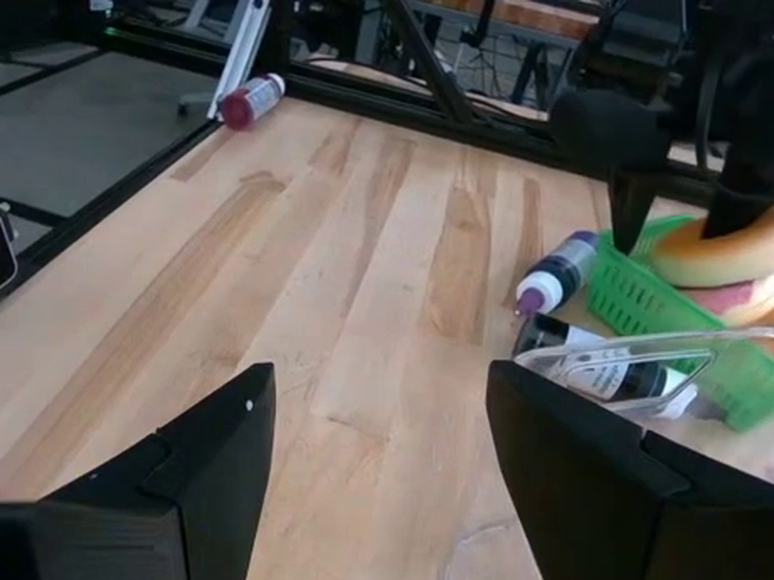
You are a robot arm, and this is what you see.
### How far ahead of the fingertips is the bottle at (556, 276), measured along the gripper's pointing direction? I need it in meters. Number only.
0.259

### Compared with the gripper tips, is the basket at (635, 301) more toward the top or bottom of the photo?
top

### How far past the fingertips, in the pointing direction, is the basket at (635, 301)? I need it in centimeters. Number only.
24.1

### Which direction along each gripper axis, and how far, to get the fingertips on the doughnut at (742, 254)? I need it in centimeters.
right 23.0, down 3.5, forward 21.8

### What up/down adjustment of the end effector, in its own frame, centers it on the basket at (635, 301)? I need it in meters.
down 0.074

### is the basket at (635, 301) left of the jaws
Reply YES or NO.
NO

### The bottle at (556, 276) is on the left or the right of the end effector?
right

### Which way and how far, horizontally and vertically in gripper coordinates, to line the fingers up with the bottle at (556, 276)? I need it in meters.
right 0.135, down 0.062

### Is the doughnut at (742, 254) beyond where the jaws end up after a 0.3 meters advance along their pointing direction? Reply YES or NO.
NO

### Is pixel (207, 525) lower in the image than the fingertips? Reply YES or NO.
YES

